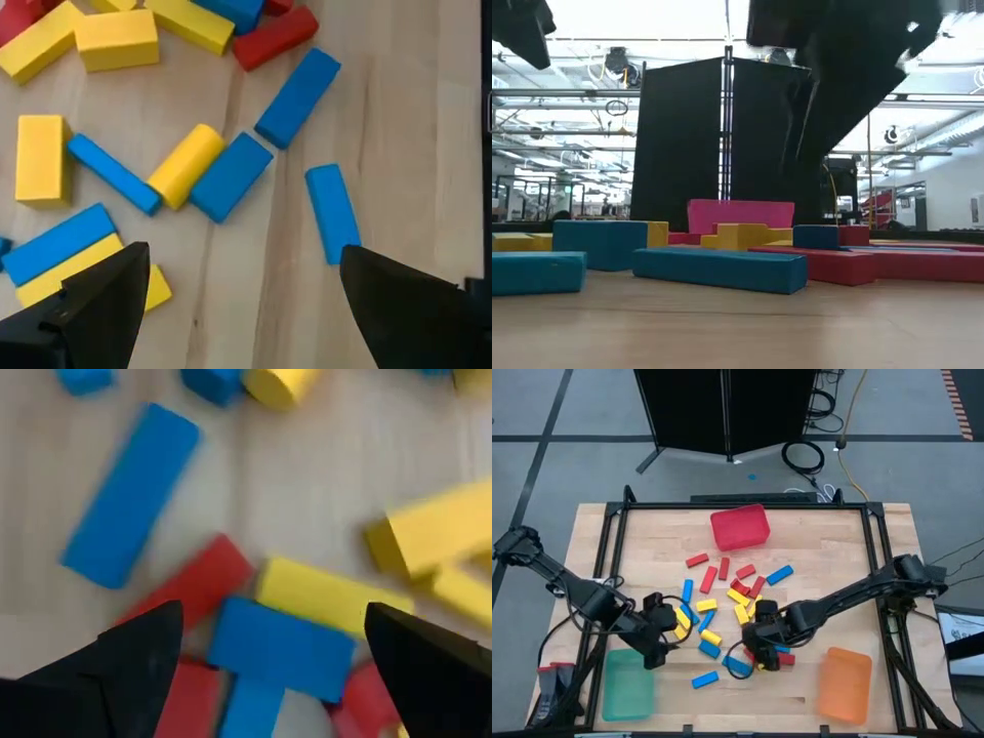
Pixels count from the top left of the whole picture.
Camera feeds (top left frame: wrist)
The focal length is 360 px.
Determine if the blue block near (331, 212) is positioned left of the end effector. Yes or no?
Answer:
no
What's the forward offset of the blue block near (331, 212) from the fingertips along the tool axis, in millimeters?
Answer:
158
